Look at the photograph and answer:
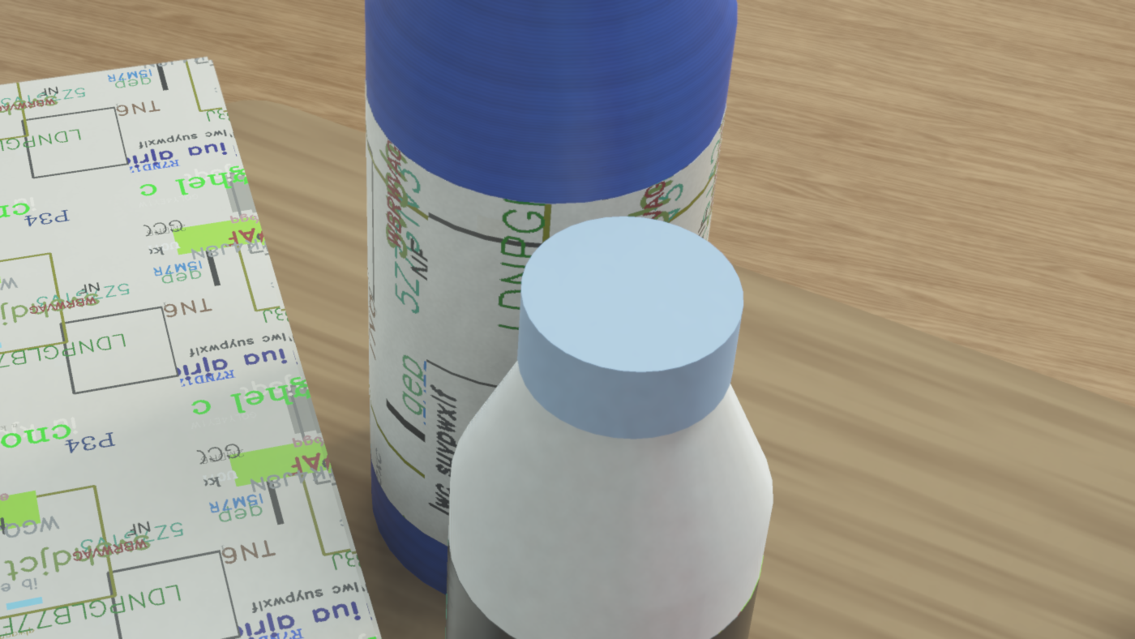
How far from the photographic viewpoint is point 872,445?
1.455ft

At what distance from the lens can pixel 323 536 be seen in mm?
383

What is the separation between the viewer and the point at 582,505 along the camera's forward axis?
293 millimetres

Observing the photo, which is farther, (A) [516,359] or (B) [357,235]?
(B) [357,235]

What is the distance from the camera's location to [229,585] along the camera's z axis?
0.374 metres

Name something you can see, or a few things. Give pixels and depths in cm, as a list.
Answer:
- bottle [613,452]: 29.0 cm

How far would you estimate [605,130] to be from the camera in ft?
1.069

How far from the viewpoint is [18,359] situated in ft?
1.344

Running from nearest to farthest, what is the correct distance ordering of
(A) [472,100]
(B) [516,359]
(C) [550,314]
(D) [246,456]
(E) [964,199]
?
(C) [550,314] < (A) [472,100] < (B) [516,359] < (D) [246,456] < (E) [964,199]

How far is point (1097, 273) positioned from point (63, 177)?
153.8 centimetres

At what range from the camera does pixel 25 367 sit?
408 millimetres

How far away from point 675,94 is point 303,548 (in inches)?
4.40

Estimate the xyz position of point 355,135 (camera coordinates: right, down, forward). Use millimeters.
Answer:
(-50, -43, 505)

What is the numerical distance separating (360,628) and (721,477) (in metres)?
0.096

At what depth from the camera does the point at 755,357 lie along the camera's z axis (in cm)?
46.0

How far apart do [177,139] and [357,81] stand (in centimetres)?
156.5

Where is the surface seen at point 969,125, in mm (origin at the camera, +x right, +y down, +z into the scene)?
(378, -183, 2013)

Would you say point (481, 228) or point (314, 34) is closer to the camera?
point (481, 228)
